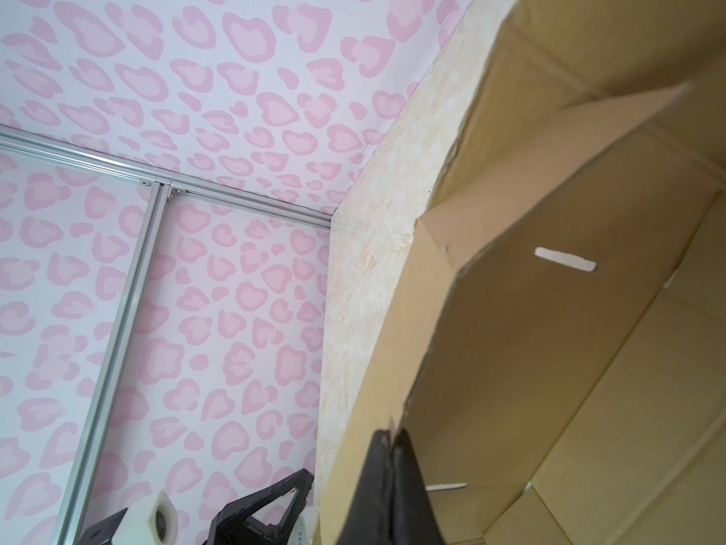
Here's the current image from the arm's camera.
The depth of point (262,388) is 0.728 metres.
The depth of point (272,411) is 0.722 metres.
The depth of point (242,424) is 0.693 metres.
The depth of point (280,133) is 0.624 metres.
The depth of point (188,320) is 0.709 metres.
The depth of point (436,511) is 0.183 metres.
